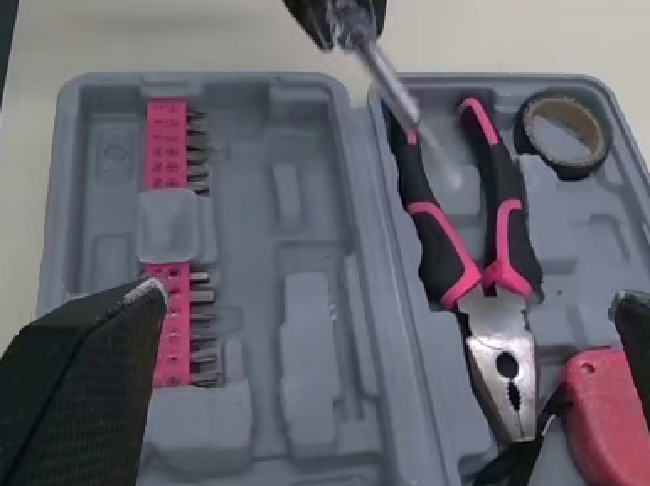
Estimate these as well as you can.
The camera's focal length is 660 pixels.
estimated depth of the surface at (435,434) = 215 millimeters
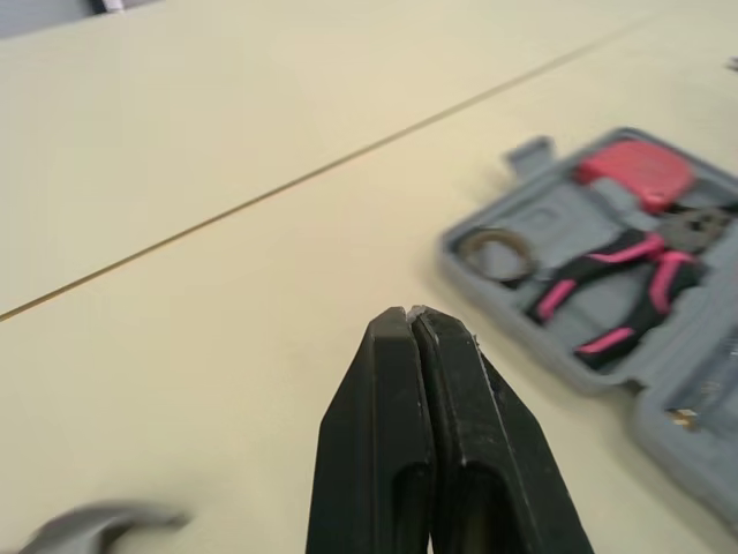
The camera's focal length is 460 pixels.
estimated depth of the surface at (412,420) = 62 millimeters
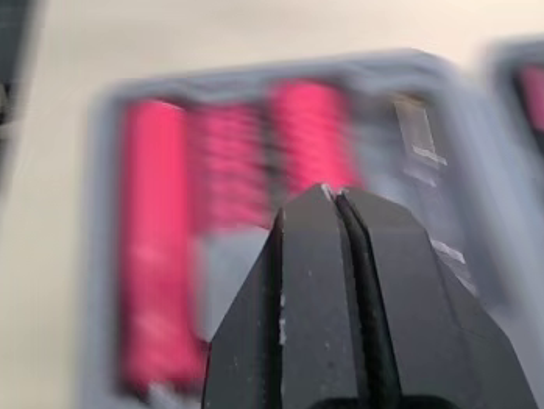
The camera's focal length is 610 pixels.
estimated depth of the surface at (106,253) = 185 millimeters
